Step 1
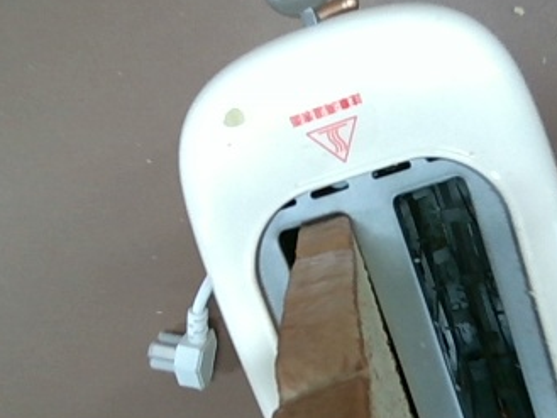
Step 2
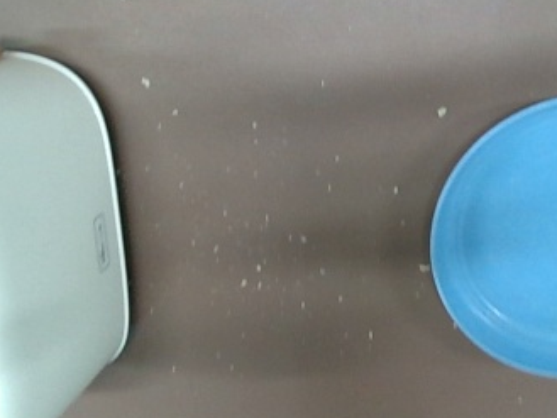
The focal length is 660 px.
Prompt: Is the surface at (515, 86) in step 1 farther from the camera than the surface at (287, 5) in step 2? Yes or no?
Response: no

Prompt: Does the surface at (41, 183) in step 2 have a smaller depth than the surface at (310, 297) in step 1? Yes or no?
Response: no

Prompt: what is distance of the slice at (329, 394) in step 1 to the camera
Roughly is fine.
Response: 13 centimeters

